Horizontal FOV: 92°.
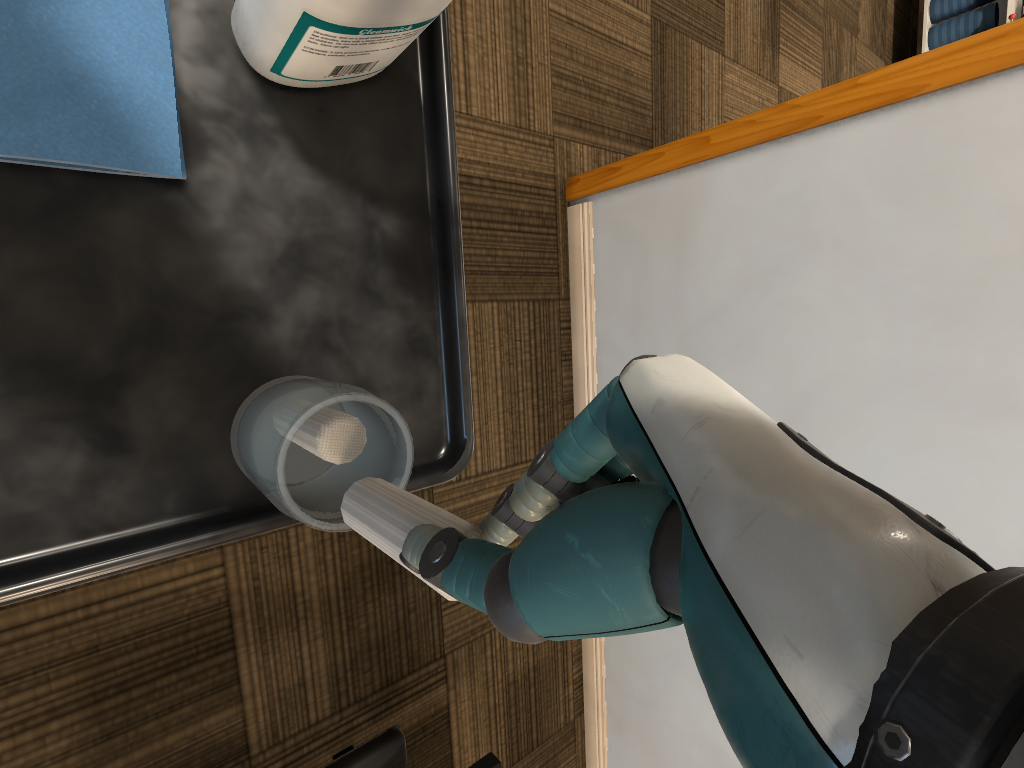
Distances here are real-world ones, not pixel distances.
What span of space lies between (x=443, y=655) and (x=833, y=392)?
119.4 cm

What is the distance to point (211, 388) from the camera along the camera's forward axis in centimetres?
30.4

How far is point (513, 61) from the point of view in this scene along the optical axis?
1.392 m

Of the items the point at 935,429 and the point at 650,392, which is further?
the point at 935,429

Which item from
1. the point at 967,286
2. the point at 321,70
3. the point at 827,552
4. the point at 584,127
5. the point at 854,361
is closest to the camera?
the point at 827,552

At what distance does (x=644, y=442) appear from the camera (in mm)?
112

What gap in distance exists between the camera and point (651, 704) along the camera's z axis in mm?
1549

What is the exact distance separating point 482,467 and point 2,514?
3.938ft

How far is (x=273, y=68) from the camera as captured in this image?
293 millimetres

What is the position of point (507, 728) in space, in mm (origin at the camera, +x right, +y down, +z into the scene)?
(-14, 1084, 1560)

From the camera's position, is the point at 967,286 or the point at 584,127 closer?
the point at 967,286

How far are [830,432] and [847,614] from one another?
1.187 meters

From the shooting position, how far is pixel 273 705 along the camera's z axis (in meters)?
1.112

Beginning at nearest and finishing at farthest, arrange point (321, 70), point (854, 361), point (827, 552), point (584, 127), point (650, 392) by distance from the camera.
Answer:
point (827, 552)
point (650, 392)
point (321, 70)
point (854, 361)
point (584, 127)

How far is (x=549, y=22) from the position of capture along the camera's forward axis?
1.461 metres

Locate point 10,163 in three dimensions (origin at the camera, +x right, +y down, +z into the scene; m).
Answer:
(-0.247, -0.108, 0.244)

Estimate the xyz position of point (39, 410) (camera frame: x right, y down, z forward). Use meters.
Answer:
(-0.245, 0.014, 0.257)

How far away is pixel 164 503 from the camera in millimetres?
293

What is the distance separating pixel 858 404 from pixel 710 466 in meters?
1.141

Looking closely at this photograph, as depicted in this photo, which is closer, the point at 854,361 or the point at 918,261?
the point at 918,261

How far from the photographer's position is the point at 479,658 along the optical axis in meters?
1.470

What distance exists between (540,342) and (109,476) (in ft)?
4.278

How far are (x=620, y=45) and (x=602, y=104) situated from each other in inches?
8.97
